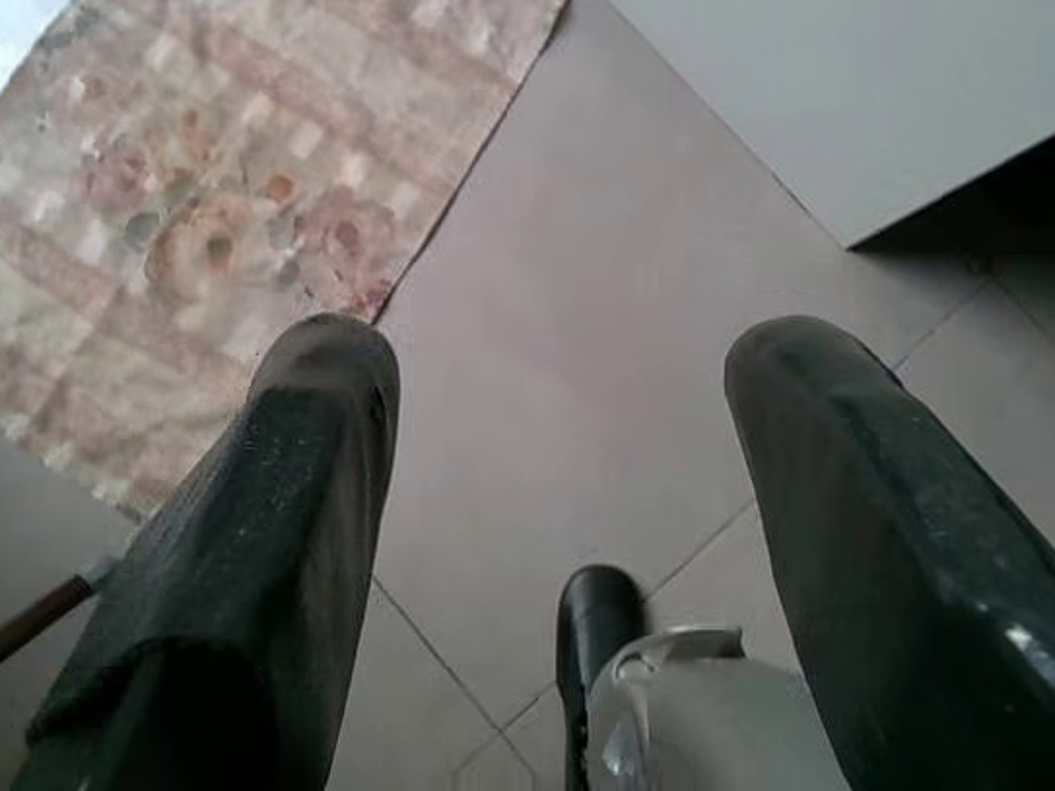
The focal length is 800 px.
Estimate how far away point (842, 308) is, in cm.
68.0
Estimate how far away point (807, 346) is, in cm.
8.9
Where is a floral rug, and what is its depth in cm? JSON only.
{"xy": [228, 148], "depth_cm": 68.4}
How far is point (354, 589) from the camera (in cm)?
7.5
